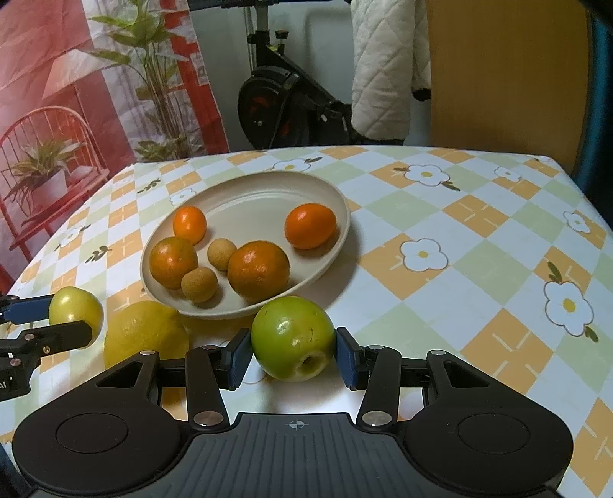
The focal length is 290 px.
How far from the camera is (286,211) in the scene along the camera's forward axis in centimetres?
28.8

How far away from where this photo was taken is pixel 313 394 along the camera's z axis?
16.1cm

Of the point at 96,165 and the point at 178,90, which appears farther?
the point at 178,90

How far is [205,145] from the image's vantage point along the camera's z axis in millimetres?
1063

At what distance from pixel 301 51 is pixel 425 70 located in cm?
89.5

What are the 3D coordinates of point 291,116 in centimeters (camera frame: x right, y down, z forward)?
(-1.4, -65.5, 111.7)

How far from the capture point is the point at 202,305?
0.22m

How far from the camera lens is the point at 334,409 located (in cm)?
15.1

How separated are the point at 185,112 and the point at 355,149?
0.86 meters

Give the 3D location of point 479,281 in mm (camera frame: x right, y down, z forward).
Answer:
(144, 11, 189)

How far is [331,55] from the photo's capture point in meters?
1.07

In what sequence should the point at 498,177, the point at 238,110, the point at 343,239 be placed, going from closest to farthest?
the point at 343,239 < the point at 498,177 < the point at 238,110

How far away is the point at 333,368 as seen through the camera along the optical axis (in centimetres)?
17.0

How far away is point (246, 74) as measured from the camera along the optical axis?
1.32 meters

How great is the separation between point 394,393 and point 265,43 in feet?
4.32

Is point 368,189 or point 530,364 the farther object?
point 368,189

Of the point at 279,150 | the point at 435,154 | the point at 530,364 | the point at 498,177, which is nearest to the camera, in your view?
the point at 530,364

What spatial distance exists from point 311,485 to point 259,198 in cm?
30.0

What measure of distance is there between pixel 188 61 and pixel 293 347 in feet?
3.80

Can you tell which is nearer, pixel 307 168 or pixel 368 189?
pixel 368 189

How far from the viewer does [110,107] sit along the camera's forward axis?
0.72 m

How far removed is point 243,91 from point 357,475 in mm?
1474

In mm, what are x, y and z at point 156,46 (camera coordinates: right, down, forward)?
(-499, -800, 709)
